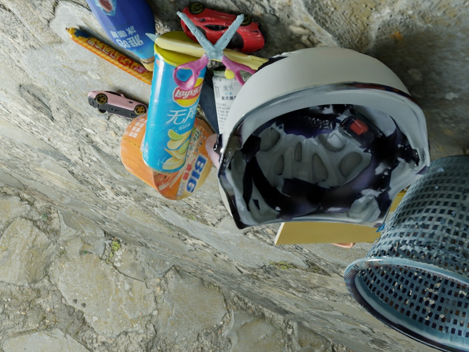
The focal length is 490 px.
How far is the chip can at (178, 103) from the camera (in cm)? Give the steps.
Edge pixels: (180, 53), (166, 172)
Actual size across the line of sight ≈ 16.8 cm
Apparent size = √((180 - 166)² + (172 - 53)²) = 120 px
Distance = focal length · actual size / apparent size = 490 · 16.8 / 120 = 68.6 cm
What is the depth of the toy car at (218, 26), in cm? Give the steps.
Edge pixels: (180, 20), (265, 40)
Actual size across the line of sight ≈ 10.3 cm
Apparent size = √((265 - 180)² + (40 - 20)²) = 87 px
Distance = focal length · actual size / apparent size = 490 · 10.3 / 87 = 58.0 cm
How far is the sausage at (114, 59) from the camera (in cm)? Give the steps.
Edge pixels: (66, 28), (152, 79)
Actual size across the line of sight ≈ 15.5 cm
Apparent size = √((152 - 66)² + (79 - 28)²) = 100 px
Distance = focal length · actual size / apparent size = 490 · 15.5 / 100 = 76.0 cm
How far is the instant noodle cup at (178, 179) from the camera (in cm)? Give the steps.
Edge pixels: (121, 161), (212, 161)
Actual size across the line of sight ≈ 16.2 cm
Apparent size = 212 - 121 = 91 px
Distance = focal length · actual size / apparent size = 490 · 16.2 / 91 = 87.2 cm
